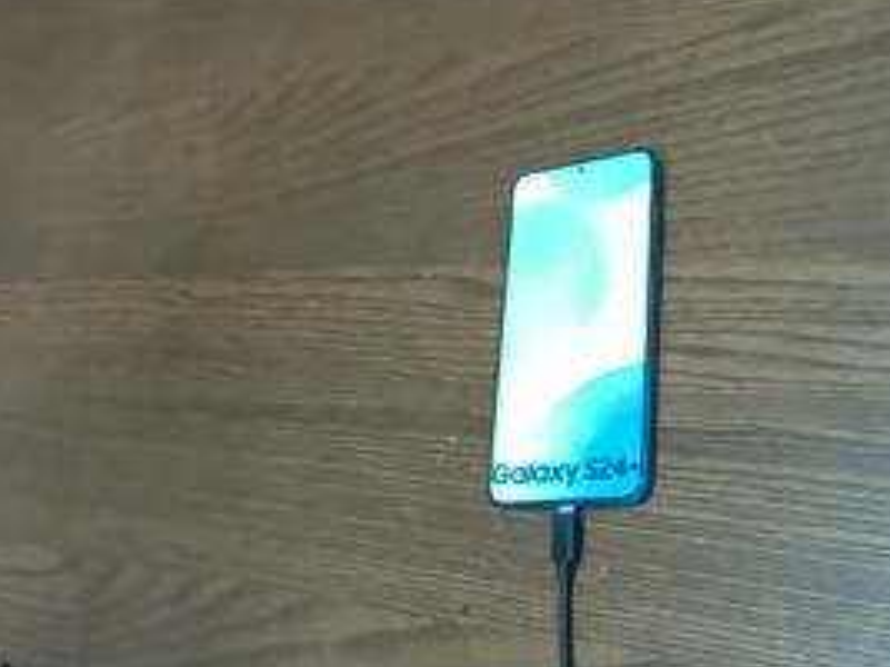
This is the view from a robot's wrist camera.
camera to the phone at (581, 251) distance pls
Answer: 48 cm
